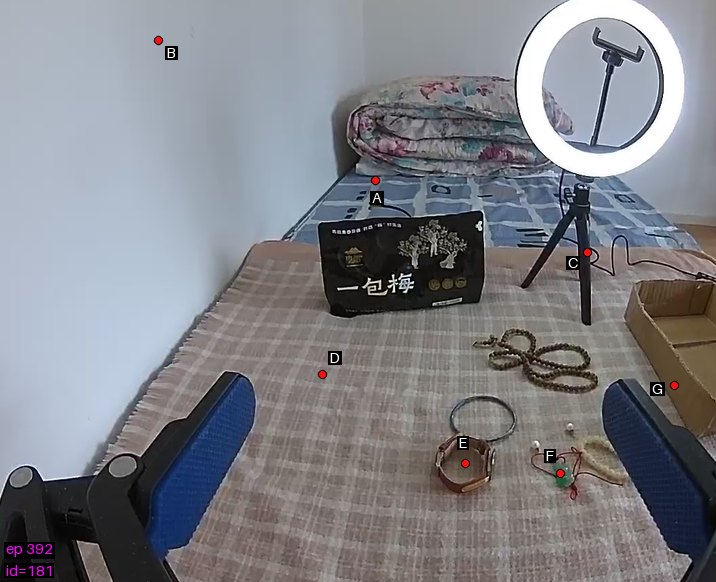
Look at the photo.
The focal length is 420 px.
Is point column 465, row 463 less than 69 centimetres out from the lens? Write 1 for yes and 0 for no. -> 1
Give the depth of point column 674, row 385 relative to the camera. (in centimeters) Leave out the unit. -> 37
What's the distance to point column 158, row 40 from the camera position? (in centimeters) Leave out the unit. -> 46
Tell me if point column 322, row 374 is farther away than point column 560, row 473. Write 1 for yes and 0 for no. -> 1
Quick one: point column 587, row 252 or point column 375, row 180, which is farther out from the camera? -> point column 375, row 180
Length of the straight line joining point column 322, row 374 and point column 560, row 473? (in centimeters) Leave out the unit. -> 30
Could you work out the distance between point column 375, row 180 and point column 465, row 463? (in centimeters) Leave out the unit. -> 109
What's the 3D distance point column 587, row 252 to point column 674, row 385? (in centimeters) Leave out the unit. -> 25
